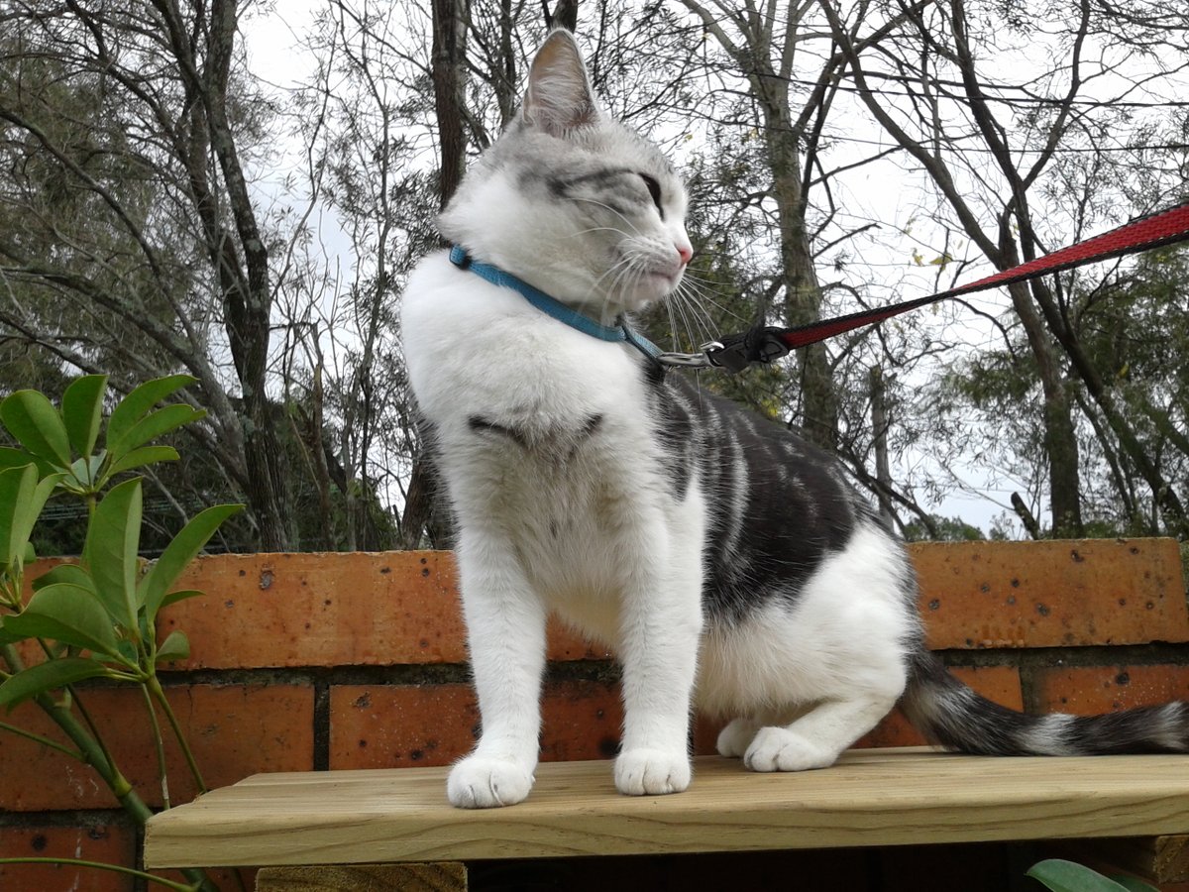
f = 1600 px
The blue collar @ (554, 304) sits 61.3 centimetres from the camera.
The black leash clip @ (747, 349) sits 61.9 centimetres from the camera.
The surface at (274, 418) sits 88.6 centimetres from the camera.
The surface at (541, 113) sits 65.5 centimetres from the camera.
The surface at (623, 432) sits 59.1 centimetres from the camera.
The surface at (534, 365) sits 58.8 centimetres from the camera.
